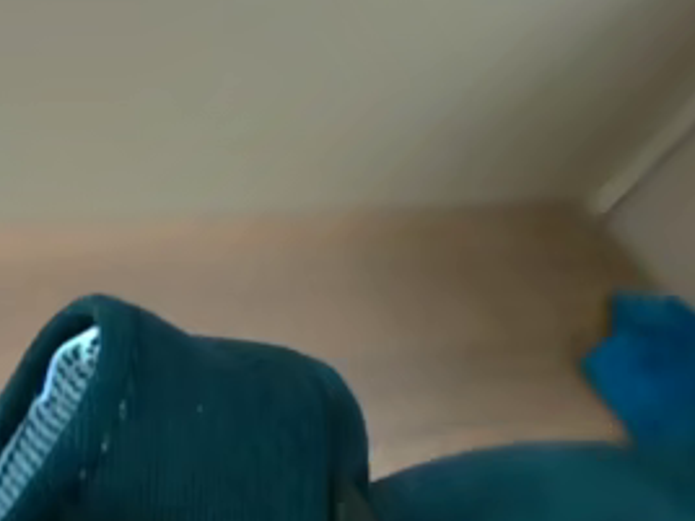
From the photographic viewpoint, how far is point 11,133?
0.66 meters

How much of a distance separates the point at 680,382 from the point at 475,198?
0.32m

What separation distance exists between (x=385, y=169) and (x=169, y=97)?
0.30m

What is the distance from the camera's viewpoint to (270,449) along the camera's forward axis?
9.2 cm

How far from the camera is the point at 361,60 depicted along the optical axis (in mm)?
772

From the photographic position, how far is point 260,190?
86.3 cm

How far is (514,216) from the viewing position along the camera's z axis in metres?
1.09

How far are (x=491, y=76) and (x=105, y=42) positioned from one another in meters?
0.41

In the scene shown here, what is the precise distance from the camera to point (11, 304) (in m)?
0.69

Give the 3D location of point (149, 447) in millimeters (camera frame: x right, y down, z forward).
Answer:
(-21, 19, 88)

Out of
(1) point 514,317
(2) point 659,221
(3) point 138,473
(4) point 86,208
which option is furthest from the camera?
(2) point 659,221

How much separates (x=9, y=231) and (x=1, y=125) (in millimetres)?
126

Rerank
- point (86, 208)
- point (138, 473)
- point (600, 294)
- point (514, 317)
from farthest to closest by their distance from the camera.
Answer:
point (600, 294) → point (514, 317) → point (86, 208) → point (138, 473)

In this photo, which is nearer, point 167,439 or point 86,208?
point 167,439

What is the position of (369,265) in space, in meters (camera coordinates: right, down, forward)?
(0.022, 0.005, 0.911)

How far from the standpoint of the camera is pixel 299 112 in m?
0.79

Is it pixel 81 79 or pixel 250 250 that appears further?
pixel 250 250

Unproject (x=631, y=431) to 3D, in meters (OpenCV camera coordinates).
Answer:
(0.293, 0.177, 0.896)

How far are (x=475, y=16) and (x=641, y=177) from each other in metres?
0.47

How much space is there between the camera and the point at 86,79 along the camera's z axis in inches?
25.71

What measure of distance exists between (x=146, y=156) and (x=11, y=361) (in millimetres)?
215

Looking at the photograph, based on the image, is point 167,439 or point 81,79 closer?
point 167,439

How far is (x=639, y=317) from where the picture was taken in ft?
3.35
